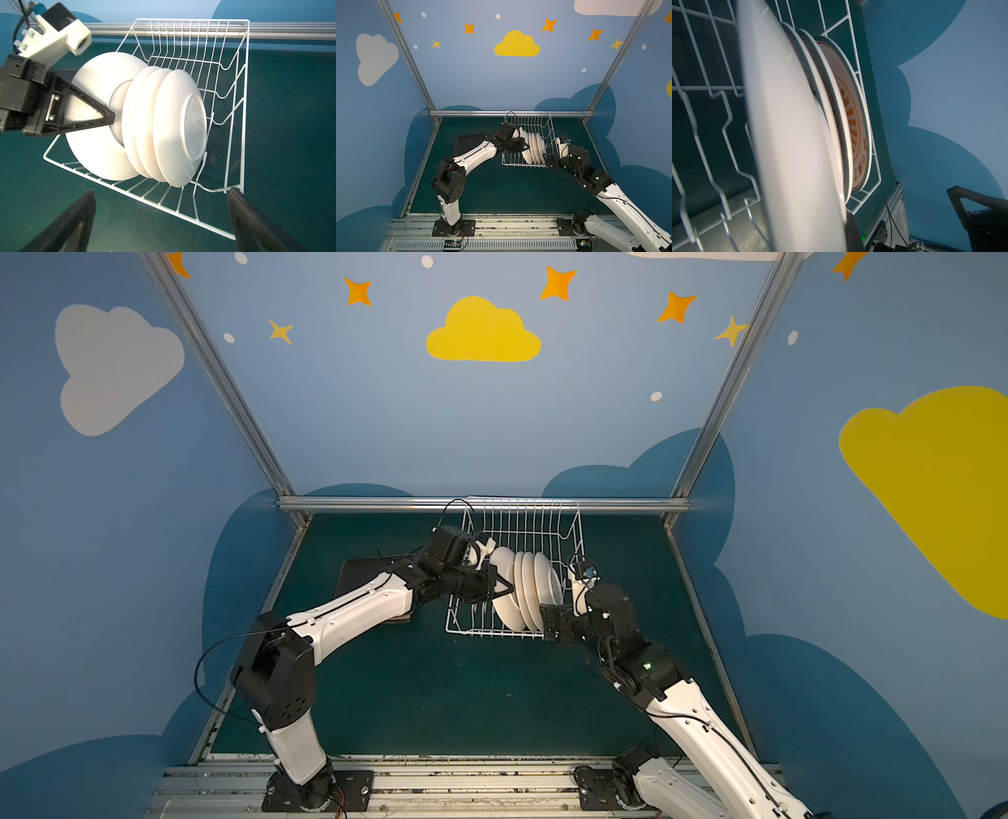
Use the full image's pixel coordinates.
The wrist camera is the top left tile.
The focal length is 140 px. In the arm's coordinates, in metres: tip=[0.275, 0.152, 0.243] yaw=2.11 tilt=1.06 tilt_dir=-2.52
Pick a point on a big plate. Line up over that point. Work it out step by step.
Big plate: at (97, 152)
Going straight down, the gripper lands at: (174, 208)
Error right in the picture: about -0.094 m
Error up in the picture: about 0.057 m
Picture right, in the arm's axes = (cos(yaw), sin(yaw)) = (cos(2.11), sin(2.11)) = (-0.513, 0.858)
Picture up, in the arm's axes = (-sin(yaw), cos(yaw)) = (-0.858, -0.513)
Move = error right * picture right + error up * picture up = -0.094 * (-0.513, 0.858) + 0.057 * (-0.858, -0.513) = (-0.001, -0.110) m
New position = tip + move = (0.275, 0.152) + (-0.001, -0.110) = (0.274, 0.042) m
Distance to move = sqrt((-0.001)^2 + (-0.110)^2) = 0.110 m
Lined up before the move (within 0.02 m)? 0.110 >= 0.02, so no
